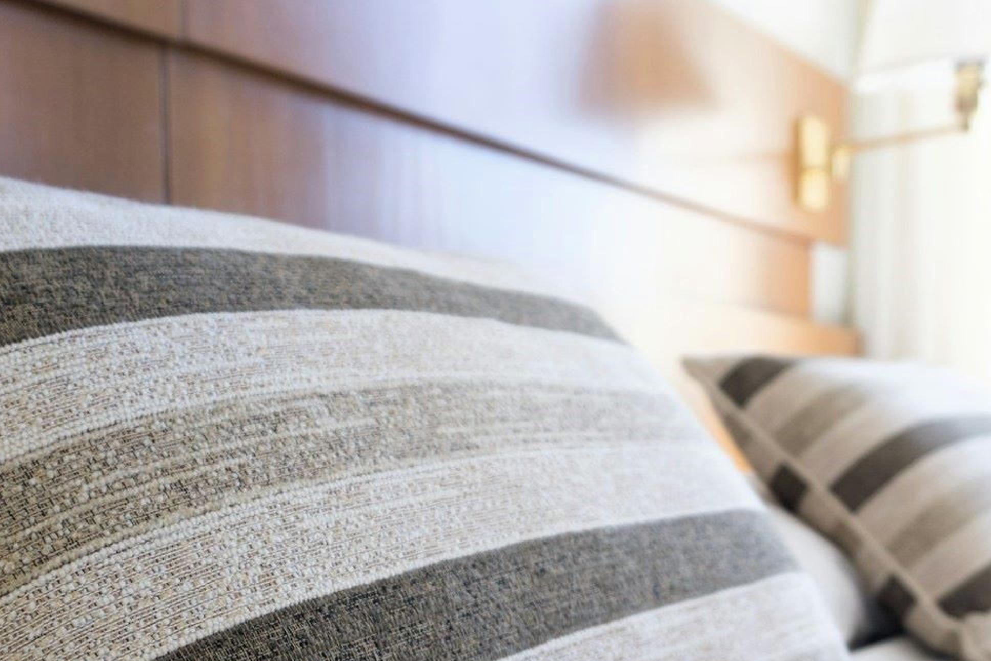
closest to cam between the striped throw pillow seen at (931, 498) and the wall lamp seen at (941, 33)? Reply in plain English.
Closer: the striped throw pillow

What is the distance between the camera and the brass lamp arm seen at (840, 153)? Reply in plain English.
1.83 m from the camera.

